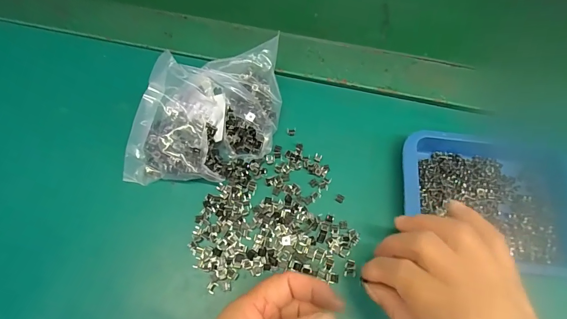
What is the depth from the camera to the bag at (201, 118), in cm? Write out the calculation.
Edges: (136, 110), (280, 110)
Actual size across the view ~ 12.4 cm
Size in the image = 280 - 136 = 144 px
Focal length ~ 350 px
Depth = focal length * actual size / size in the image = 350 * 12.4 / 144 = 30.1 cm
